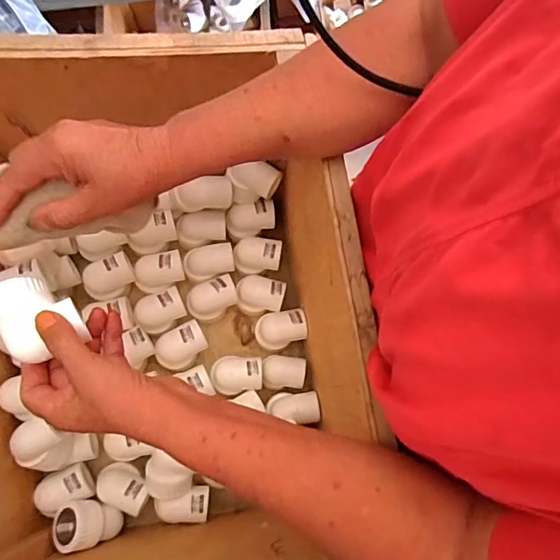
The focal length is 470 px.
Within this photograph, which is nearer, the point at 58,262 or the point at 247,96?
the point at 247,96

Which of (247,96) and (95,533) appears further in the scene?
(95,533)

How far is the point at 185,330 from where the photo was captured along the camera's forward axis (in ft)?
1.674

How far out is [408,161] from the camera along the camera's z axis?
26.1 centimetres

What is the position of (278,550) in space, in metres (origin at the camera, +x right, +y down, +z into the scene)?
(-0.001, 0.206, 0.337)

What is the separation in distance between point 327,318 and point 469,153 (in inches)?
8.61

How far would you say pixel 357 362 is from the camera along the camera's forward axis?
33.4 cm

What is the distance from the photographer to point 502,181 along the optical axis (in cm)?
19.6

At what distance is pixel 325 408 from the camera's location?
472 mm

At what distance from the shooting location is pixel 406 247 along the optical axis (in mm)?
264

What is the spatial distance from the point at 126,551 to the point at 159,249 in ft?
1.029

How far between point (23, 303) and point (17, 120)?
7.20 inches

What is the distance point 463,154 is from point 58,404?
28.9cm

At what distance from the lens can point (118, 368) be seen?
0.308 metres

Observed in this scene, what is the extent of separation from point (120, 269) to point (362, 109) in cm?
31.3

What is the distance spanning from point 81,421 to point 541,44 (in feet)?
1.071

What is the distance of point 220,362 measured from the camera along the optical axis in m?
0.516

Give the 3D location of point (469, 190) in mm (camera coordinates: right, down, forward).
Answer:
(88, -41, 214)

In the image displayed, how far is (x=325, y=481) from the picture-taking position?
0.270 metres

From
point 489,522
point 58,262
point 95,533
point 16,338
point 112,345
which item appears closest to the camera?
point 489,522

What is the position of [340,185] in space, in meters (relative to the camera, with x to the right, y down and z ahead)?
(0.048, -0.071, 0.367)

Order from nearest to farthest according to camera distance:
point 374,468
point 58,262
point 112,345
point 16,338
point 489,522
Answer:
point 489,522 → point 374,468 → point 16,338 → point 112,345 → point 58,262
